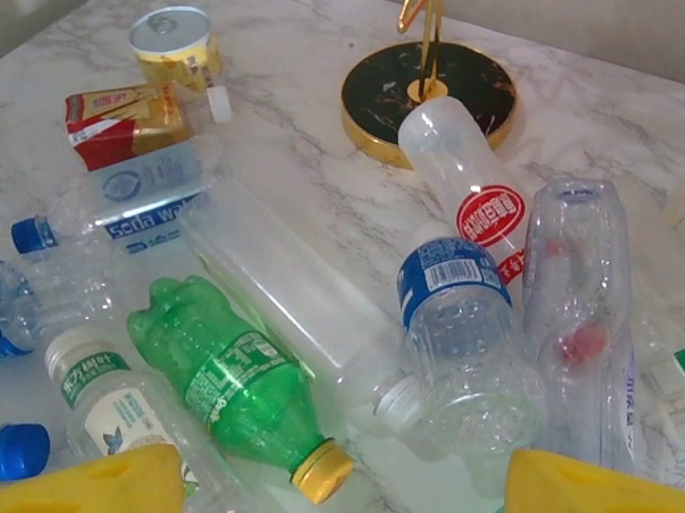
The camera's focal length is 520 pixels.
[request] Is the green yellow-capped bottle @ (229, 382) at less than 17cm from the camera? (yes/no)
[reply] No.
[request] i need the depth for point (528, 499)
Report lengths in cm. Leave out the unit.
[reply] 8.2
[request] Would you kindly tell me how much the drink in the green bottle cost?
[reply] The photo can't show that.
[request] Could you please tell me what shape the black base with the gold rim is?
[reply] The base is round, like a flat disc.
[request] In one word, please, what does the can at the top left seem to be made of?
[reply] Metal
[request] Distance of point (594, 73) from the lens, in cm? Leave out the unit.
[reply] 49.6
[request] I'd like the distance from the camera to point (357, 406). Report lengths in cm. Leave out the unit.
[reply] 29.8
